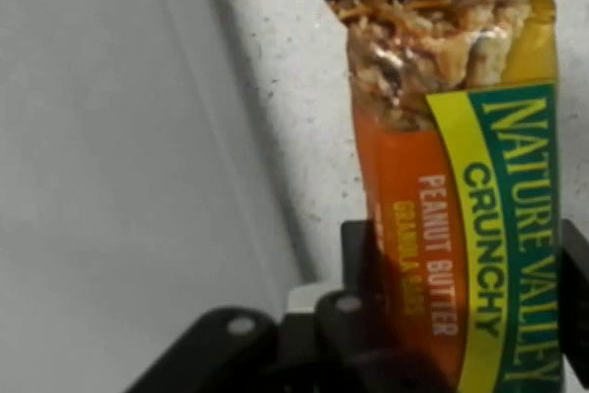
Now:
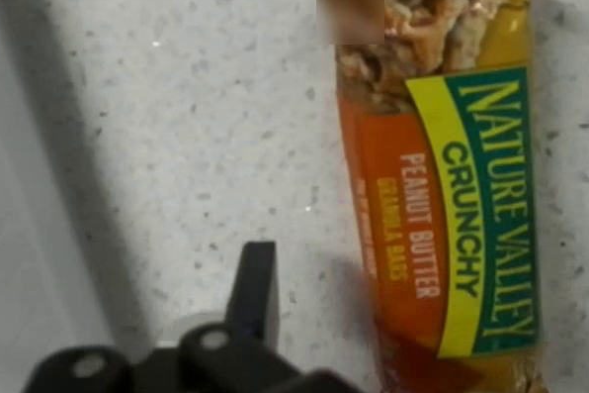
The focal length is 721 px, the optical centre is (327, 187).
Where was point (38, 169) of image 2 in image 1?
[239, 126]
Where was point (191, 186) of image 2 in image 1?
[341, 133]
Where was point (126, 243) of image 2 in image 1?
[291, 178]
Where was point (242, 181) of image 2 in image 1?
hidden
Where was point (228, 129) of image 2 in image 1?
hidden
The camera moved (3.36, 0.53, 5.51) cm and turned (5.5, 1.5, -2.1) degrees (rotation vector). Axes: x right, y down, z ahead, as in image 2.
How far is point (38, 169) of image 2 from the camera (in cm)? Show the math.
Same point in image 1: (239, 126)
Lens distortion: small
With the camera's turn undone = (239, 126) rotated by (-5.5, -1.5, 2.1) degrees = (221, 192)
Parallax in x = 221 - 38 = 183 px
Pixels from centre = 221 - 327 = -106 px
Depth = (focal length * move right - pixels from centre * move ahead) / parallax = (721 * 3.36 - (-106) * 5.51) / 183 = (2422.56 - (-584.06)) / 183 = 3006.62 / 183 = 16.4 cm
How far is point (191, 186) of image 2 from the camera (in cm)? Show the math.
Same point in image 1: (341, 133)
Lens distortion: small
With the camera's turn undone = (341, 133) rotated by (-5.5, -1.5, 2.1) degrees = (323, 203)
Parallax in x = 323 - 191 = 132 px
Pixels from centre = 323 - 327 = -4 px
Depth = (focal length * move right - pixels from centre * move ahead) / parallax = (721 * 3.36 - (-4) * 5.51) / 132 = (2422.56 - (-22.04)) / 132 = 2444.6 / 132 = 18.5 cm
